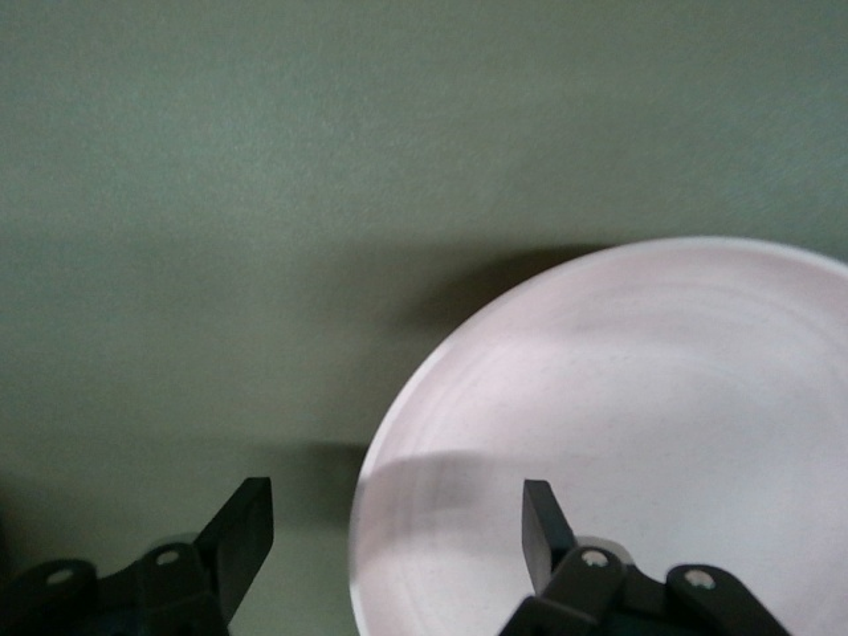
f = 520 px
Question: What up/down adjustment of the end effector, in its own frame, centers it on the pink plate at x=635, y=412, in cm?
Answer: 3.1 centimetres up.

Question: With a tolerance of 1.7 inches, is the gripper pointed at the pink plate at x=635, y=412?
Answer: No.

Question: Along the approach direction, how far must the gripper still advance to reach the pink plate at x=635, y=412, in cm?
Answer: 1.2 centimetres.

